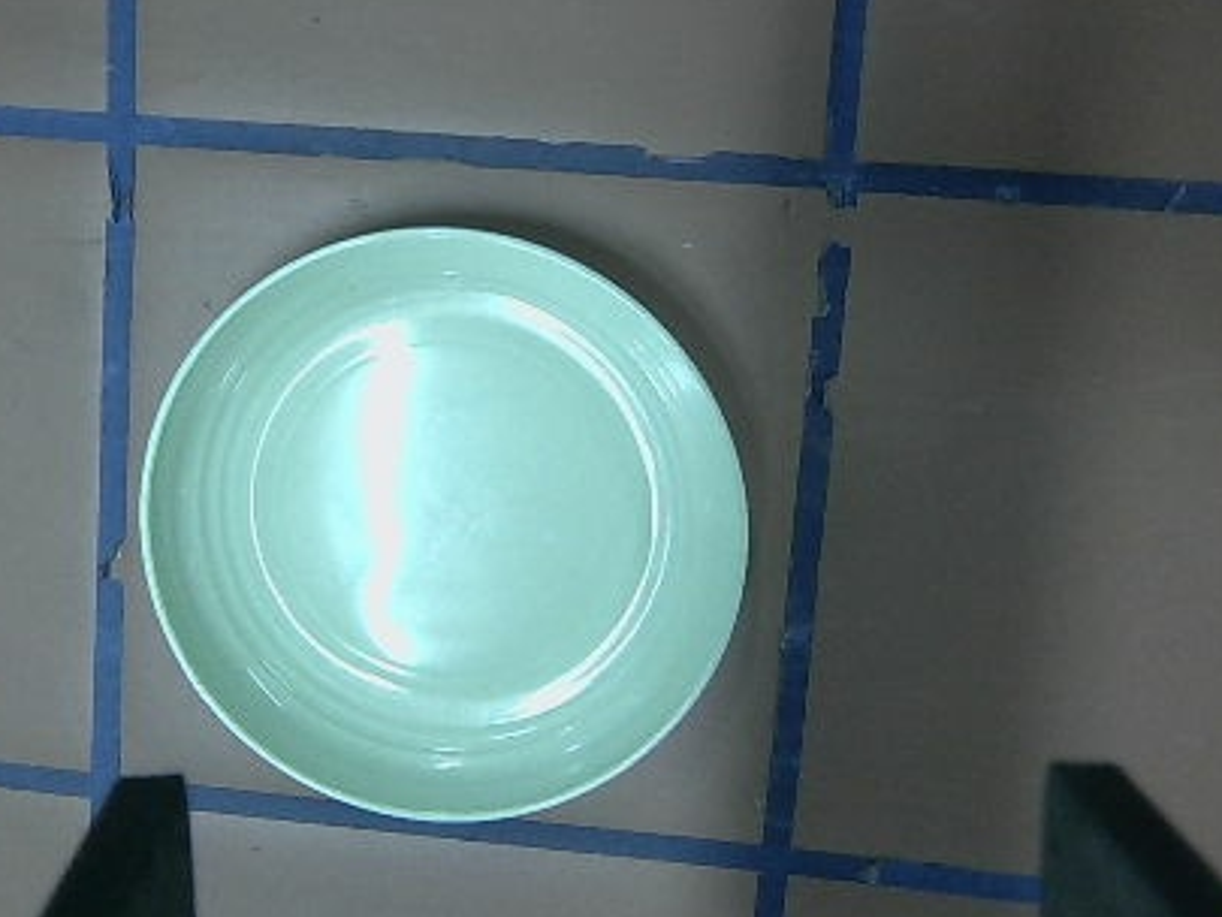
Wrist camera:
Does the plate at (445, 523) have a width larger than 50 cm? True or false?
False
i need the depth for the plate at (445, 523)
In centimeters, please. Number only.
48.3
